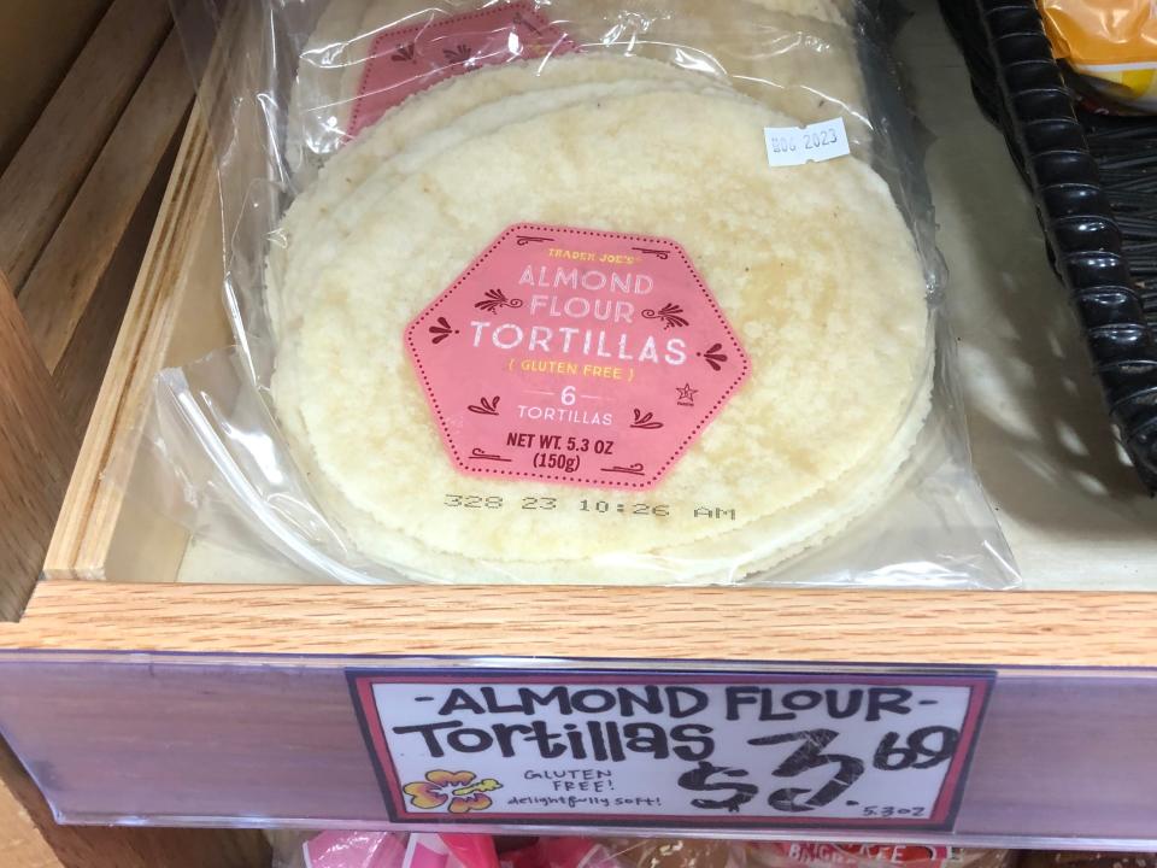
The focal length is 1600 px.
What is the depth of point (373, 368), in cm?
36.0
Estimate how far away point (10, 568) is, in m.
0.30
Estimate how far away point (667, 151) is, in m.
0.39
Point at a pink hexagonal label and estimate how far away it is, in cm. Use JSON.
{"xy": [576, 357], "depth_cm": 35.2}
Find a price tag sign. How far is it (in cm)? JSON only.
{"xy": [671, 746], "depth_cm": 30.1}
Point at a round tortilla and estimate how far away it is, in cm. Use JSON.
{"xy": [756, 269], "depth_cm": 37.0}
